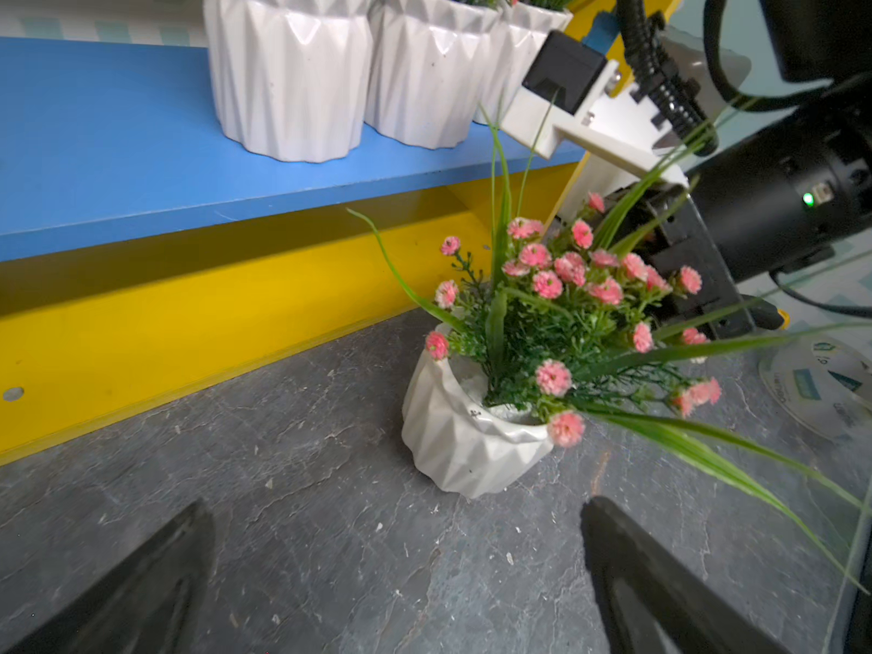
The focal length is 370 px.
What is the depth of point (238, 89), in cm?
19.0
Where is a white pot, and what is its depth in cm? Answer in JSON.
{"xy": [290, 50], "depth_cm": 17.6}
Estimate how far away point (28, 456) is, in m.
0.214
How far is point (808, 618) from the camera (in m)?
0.257
